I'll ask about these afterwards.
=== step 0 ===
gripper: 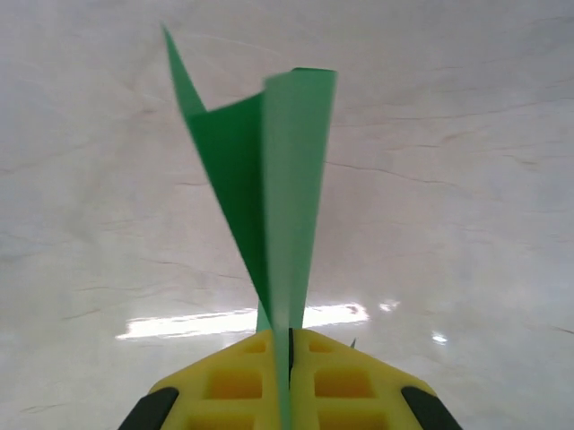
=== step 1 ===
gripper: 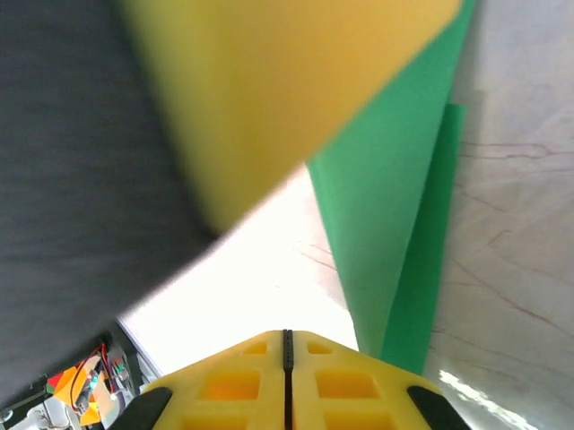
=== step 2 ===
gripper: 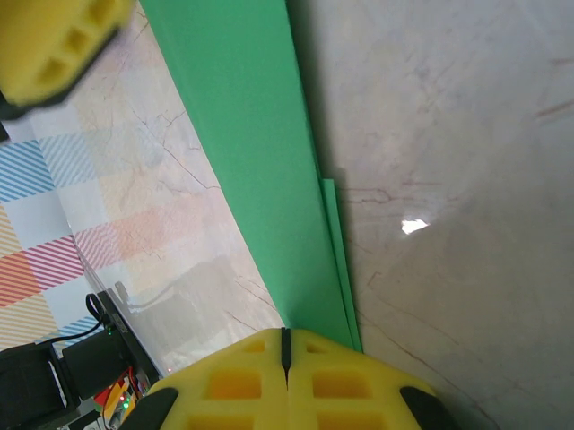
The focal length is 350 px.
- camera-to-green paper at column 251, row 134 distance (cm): 7.6
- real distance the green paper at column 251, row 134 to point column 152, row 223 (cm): 11.4
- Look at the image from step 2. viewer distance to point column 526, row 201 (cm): 4.1
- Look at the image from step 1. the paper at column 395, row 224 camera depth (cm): 7.8
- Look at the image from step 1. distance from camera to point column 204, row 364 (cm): 7.1
